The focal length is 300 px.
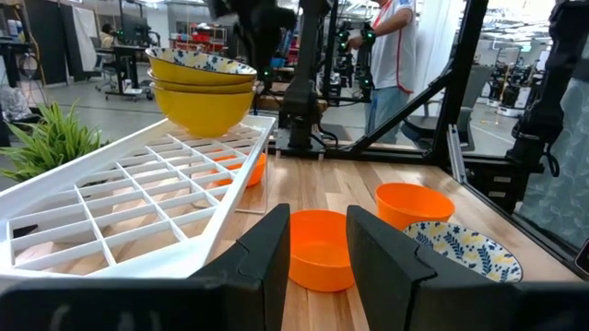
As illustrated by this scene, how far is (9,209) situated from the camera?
0.176 meters

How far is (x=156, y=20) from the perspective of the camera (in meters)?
3.713

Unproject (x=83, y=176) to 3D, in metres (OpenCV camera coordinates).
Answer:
(-0.170, 0.009, 0.238)

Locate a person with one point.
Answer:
[394, 55]

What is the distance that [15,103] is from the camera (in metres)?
2.735

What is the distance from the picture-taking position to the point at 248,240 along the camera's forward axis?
0.245 feet

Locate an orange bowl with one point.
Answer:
[255,173]

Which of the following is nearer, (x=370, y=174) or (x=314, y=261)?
(x=314, y=261)

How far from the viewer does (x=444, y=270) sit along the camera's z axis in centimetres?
6.2

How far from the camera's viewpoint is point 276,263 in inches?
2.72

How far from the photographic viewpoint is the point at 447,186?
63.3 cm

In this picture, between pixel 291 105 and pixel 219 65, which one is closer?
pixel 219 65

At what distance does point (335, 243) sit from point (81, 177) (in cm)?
30.2

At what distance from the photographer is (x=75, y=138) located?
37.1 cm

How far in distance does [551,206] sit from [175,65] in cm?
247.9

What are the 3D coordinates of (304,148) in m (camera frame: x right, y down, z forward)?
(0.025, -0.041, 0.749)

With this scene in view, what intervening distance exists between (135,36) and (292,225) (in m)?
4.252

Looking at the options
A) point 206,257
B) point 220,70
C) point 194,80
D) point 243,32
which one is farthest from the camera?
point 243,32

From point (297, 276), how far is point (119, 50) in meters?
4.277
